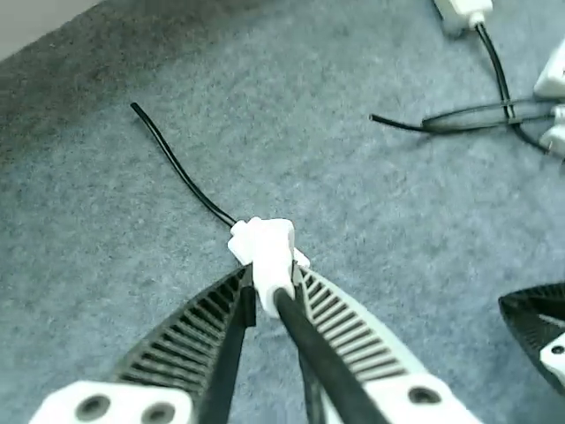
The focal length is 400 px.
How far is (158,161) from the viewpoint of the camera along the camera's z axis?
0.952 feet

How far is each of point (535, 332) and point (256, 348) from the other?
5.84 inches

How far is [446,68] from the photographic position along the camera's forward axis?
29.6 cm

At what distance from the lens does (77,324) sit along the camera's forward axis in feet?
0.842

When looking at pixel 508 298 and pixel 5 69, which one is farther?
pixel 5 69

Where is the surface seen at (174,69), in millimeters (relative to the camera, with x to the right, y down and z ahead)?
(-85, -114, 317)

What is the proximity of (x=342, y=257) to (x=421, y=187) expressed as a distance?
7.1 cm

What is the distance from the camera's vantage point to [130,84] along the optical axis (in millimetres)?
316

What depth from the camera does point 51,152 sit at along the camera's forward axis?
0.987ft

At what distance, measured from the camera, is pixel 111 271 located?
0.872 feet

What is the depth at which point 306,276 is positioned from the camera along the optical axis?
0.397 ft

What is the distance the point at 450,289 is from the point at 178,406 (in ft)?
0.690

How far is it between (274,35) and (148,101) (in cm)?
11.2

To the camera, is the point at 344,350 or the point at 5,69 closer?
the point at 344,350

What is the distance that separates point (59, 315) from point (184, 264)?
87 mm

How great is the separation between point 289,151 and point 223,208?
0.061 m

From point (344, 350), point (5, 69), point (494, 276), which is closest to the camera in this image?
point (344, 350)

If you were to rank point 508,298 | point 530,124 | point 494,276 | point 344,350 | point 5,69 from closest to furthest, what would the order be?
point 344,350
point 508,298
point 494,276
point 530,124
point 5,69

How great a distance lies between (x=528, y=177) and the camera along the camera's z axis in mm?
261

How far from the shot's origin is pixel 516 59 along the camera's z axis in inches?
11.55

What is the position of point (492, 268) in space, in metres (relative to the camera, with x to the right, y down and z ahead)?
(0.128, 0.034, 0.244)

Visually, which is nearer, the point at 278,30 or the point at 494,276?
the point at 494,276

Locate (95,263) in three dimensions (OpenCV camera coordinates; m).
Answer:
(-0.125, 0.033, 0.269)
